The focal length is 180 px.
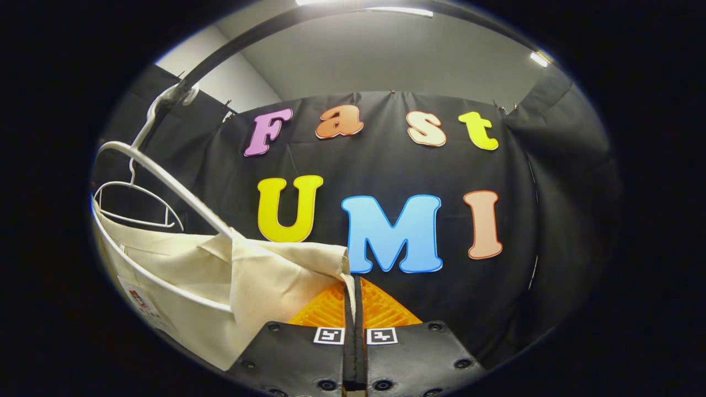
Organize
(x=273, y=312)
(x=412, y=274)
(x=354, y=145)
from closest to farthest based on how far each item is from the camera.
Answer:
(x=273, y=312), (x=412, y=274), (x=354, y=145)

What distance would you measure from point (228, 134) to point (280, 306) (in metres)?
1.204

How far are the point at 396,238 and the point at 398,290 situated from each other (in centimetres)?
21.5

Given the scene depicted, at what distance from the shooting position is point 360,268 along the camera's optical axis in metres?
0.550

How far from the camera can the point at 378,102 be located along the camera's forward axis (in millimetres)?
821

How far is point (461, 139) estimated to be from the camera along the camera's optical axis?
2.137 feet

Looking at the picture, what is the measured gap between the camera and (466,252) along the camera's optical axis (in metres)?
0.519

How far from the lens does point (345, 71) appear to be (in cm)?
151.1

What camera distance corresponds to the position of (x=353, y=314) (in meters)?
0.089

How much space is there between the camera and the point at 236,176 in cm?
72.3

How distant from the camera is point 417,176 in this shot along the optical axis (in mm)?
627

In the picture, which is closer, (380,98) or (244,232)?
(244,232)

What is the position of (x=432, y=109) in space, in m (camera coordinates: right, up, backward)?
(0.417, 0.567, -0.755)

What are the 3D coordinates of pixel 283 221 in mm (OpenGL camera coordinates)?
(-267, -80, -628)

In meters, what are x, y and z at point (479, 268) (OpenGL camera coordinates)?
(0.468, -0.280, -0.493)

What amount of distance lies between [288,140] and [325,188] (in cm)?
37.5

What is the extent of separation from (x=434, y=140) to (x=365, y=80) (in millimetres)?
1664

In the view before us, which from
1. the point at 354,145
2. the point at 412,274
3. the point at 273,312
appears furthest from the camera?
the point at 354,145

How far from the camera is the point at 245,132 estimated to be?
83.5 centimetres

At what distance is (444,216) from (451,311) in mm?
428

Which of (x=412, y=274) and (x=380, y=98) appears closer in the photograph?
(x=412, y=274)

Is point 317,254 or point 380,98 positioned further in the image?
point 380,98

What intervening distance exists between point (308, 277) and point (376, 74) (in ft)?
7.402
